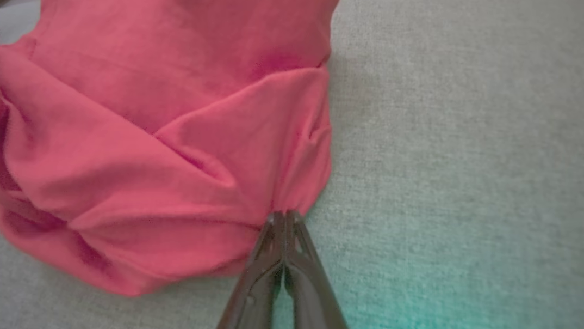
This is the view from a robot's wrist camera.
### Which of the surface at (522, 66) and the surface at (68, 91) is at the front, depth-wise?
the surface at (68, 91)

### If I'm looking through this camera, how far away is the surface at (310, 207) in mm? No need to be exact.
about 105 mm

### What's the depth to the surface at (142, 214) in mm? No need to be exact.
about 80 mm

